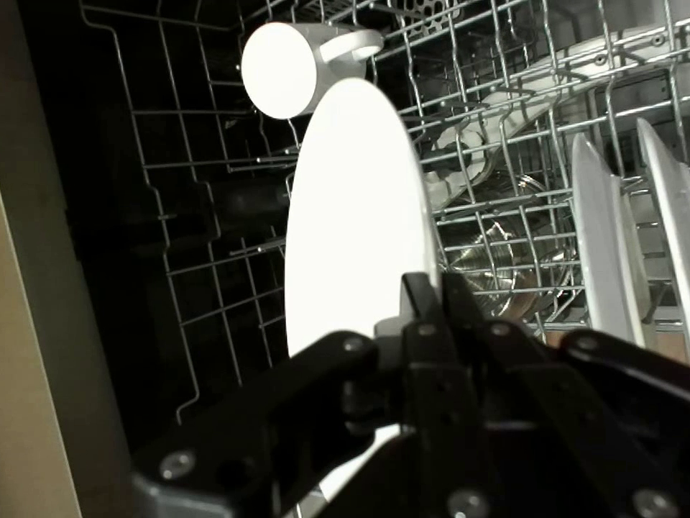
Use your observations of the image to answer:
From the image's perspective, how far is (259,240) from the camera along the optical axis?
65.3 centimetres

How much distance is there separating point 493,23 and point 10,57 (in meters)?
0.392

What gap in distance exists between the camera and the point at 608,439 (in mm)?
84

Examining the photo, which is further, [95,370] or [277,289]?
[277,289]

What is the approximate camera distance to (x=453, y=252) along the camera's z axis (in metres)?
0.532

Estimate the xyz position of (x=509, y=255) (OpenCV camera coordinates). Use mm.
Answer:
(156, -3, 501)

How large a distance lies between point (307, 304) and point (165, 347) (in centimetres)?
30.5

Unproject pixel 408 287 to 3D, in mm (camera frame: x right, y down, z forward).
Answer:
(19, 9, 158)

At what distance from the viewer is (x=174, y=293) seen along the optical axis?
559 mm

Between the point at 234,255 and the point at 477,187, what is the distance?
0.935 feet

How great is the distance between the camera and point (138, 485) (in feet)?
0.263

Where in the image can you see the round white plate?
(354, 208)

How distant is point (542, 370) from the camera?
0.104 meters

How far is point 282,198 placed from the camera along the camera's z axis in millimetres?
618

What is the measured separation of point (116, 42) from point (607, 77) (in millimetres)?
465

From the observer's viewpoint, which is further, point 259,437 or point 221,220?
point 221,220

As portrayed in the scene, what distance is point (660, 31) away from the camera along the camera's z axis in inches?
16.02

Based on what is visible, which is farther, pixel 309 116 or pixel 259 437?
pixel 309 116
